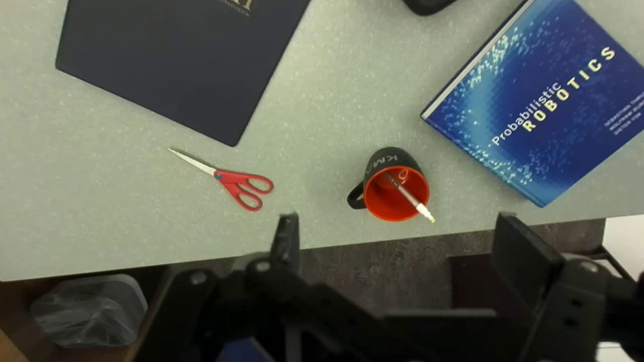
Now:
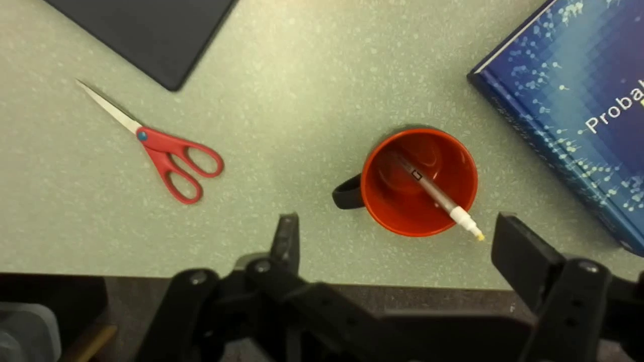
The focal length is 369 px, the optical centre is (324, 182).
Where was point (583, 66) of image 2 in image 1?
[486, 109]
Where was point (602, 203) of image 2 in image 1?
[508, 181]
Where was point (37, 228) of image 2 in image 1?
[156, 237]
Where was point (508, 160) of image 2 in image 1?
[453, 159]
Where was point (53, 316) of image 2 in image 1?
[135, 282]
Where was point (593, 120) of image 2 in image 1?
[496, 138]
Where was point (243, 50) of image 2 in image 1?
[274, 115]
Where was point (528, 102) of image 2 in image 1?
[457, 133]
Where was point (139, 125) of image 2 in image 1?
[214, 169]
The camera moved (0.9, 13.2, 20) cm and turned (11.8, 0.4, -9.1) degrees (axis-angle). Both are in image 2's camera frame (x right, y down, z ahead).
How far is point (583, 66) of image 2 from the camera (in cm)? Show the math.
In image 1: (486, 109)
Lens distortion: small
Corrected for the turn = (486, 109) rotated by (-11.8, -0.4, 9.1) degrees = (484, 212)
Shift in y = 212 - 66 = 146 px
Pixels from centre = 212 - 182 = 30 px
Depth = (focal length * move down - pixels from centre * move ahead) / shift = (369 * 13.2 - 30 * 20) / 146 = (4870.8 - 600) / 146 = 4270.8 / 146 = 29.3 cm
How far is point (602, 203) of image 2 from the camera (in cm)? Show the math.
In image 1: (508, 181)
Lens distortion: small
Corrected for the turn = (508, 181) rotated by (-11.8, -0.4, 9.1) degrees = (502, 288)
Shift in x = 502 - 602 = -100 px
Pixels from centre = 502 - 324 = 178 px
Depth = (focal length * move right - pixels from centre * move ahead) / shift = (369 * 0.9 - 178 * 20) / (-100) = (332.1 - 3560) / (-100) = -3227.9 / (-100) = 32.3 cm
